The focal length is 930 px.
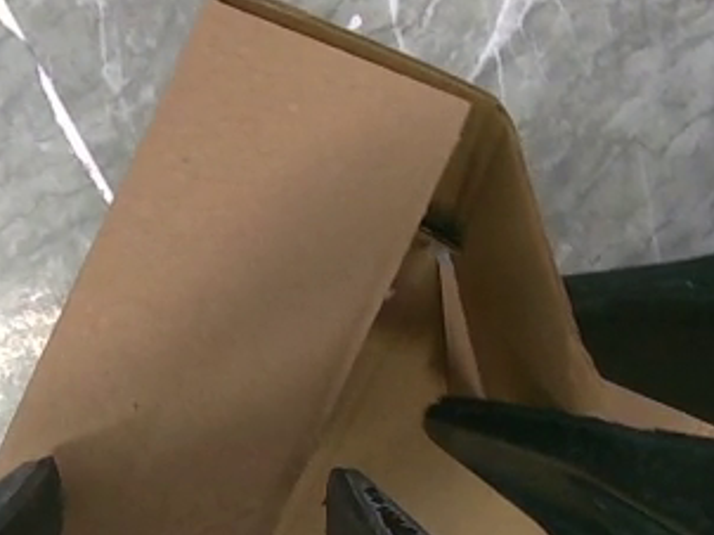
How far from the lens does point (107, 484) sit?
0.480ft

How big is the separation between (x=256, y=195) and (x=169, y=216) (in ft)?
0.05

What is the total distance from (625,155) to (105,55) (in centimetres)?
14.2

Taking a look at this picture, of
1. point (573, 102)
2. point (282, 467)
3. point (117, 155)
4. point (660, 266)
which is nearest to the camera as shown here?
point (282, 467)

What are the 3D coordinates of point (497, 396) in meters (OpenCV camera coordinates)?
(0.028, 0.026, 0.192)

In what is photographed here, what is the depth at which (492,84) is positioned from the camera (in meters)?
0.26

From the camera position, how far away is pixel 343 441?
23.8cm

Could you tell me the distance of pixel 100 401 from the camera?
0.485 ft

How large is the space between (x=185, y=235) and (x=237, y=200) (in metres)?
0.01

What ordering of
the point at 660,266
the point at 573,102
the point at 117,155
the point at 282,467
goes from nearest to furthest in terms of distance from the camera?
the point at 282,467
the point at 660,266
the point at 117,155
the point at 573,102

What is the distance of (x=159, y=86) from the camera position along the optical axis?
0.795 ft

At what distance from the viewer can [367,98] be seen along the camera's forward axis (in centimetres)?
15.7

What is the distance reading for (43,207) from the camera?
23.4 centimetres

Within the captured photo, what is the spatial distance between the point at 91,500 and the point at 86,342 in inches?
1.04

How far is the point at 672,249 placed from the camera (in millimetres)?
269

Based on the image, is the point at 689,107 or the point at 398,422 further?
the point at 689,107

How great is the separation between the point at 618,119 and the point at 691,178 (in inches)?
1.04

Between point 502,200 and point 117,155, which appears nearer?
point 502,200

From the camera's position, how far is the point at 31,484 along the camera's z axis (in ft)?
0.41

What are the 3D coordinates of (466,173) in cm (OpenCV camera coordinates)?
(1.8, -1.6, 16.7)

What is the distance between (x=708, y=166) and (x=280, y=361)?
0.550 ft

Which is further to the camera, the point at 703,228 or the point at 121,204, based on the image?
the point at 703,228

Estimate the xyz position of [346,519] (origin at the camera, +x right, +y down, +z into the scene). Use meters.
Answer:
(-0.001, 0.035, 0.127)
